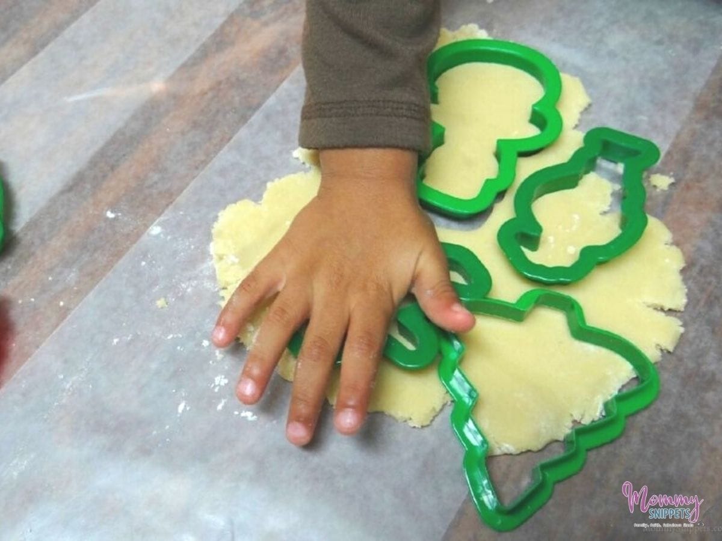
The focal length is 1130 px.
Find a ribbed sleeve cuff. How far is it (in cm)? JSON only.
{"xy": [364, 125], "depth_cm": 52.3}
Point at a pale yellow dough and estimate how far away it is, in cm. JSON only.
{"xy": [497, 347], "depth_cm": 50.8}
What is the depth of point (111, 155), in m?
0.58
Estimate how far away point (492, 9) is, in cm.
62.5
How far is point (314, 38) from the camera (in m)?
0.53
